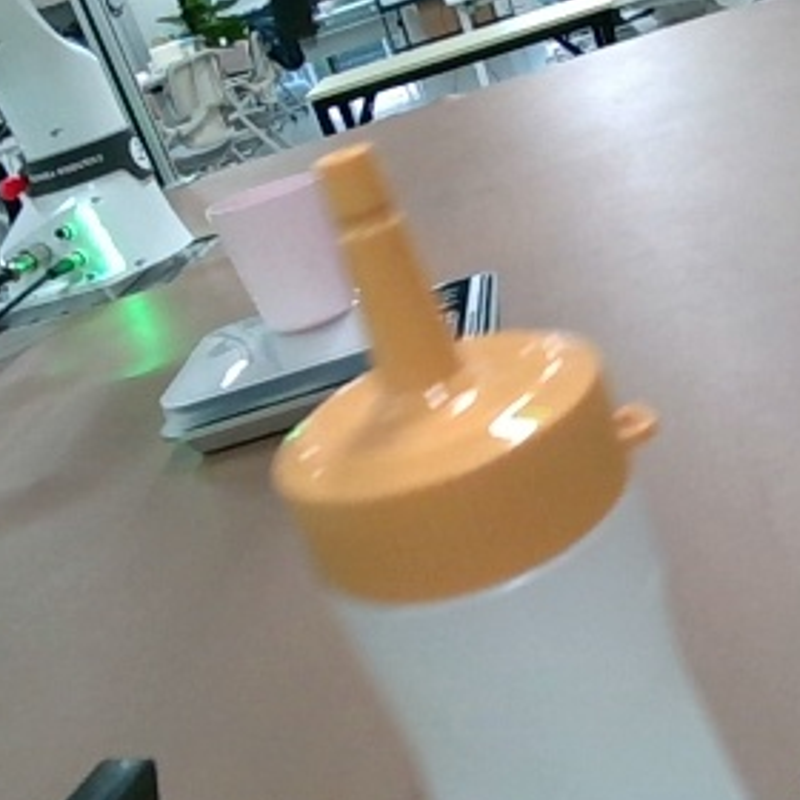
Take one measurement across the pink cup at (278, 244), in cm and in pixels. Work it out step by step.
Physical size ≈ 8.9 cm
Opposite edges: (257, 186), (309, 328)
Size in pixels = sqrt((309 - 257)^2 + (328 - 186)^2) = 151 px
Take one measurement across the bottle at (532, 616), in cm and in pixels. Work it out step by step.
Physical size ≈ 4.8 cm
Opposite edges: (375, 679), (662, 566)
Size in pixels = sqrt((662 - 375)^2 + (679 - 566)^2) = 308 px
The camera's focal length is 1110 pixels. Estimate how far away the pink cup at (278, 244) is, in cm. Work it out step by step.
Distance from the camera = focal length * physical size / size in pixels = 1110 * 8.9 / 151 = 65.4 cm
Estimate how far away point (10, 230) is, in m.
1.20
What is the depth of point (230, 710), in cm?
39.4
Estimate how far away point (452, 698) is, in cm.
16.1
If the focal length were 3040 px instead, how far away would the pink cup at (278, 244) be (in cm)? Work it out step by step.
Distance from the camera = focal length * physical size / size in pixels = 3040 * 8.9 / 151 = 179.2 cm
